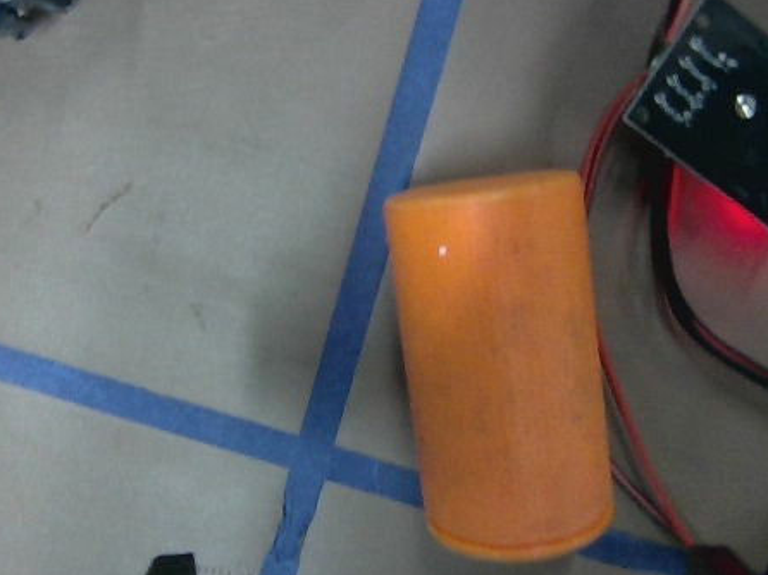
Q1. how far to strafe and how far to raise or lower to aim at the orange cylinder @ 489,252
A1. 1.2 centimetres right and 6.2 centimetres up

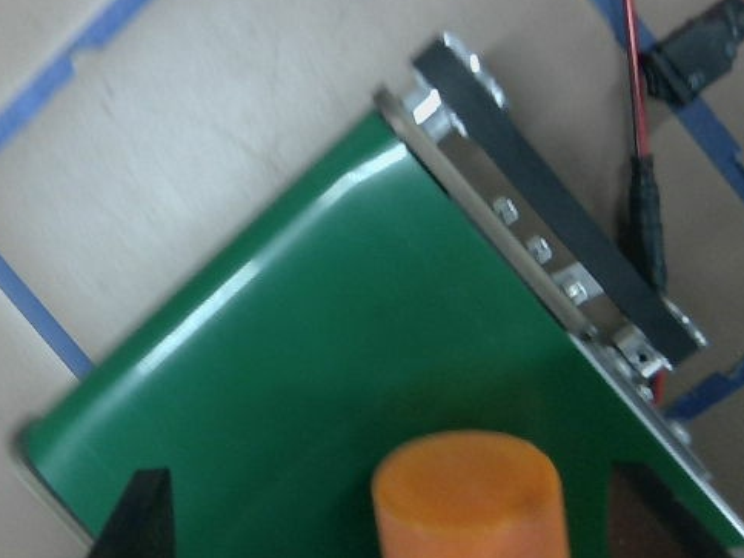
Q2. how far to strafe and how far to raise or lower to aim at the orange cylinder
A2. 2.1 centimetres right and 0.9 centimetres down

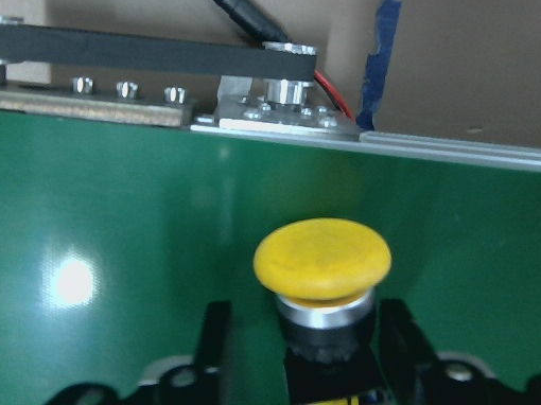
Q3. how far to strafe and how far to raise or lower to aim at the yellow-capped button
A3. 0.3 centimetres right and 3.1 centimetres up

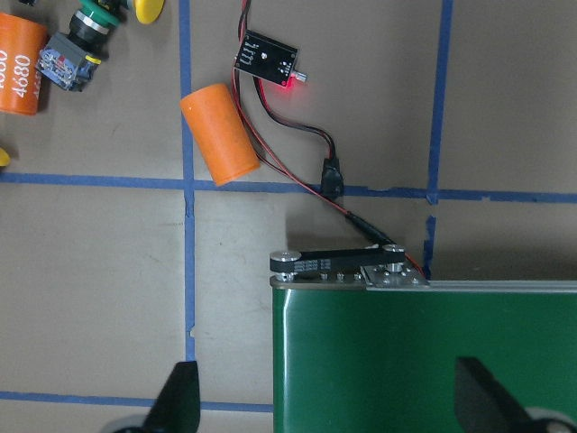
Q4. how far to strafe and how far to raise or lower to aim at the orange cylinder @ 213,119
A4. 8.1 centimetres left and 11.9 centimetres up

